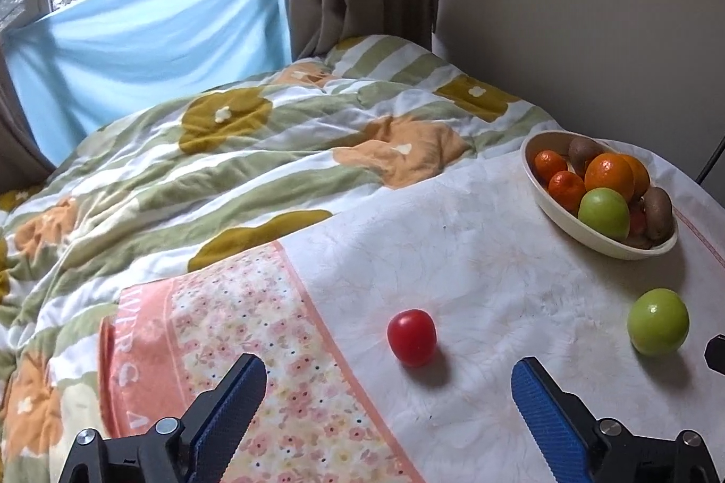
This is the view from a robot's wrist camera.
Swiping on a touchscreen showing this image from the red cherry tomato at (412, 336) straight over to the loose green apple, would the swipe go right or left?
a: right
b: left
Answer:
a
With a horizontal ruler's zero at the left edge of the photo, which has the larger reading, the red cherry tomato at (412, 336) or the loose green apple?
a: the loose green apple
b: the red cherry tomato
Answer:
a
